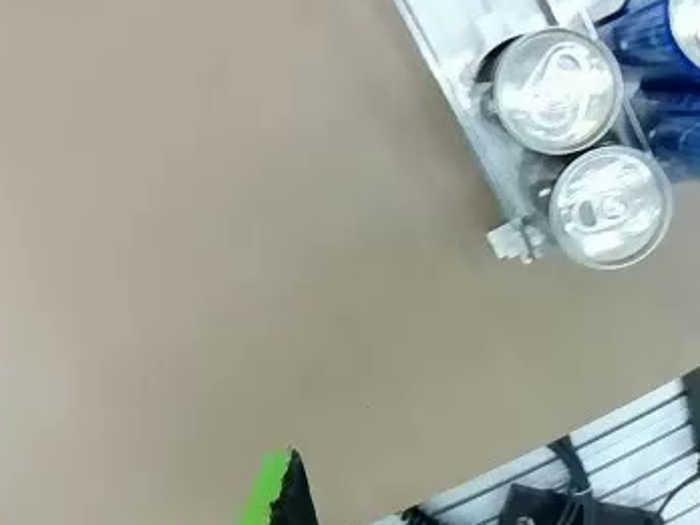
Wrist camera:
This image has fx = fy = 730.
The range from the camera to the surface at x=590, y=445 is 59.9 centimetres.
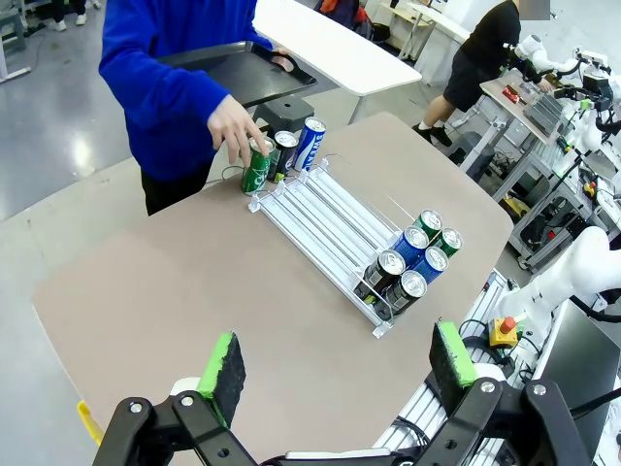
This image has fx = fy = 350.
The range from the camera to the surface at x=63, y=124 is 184.1 centimetres.
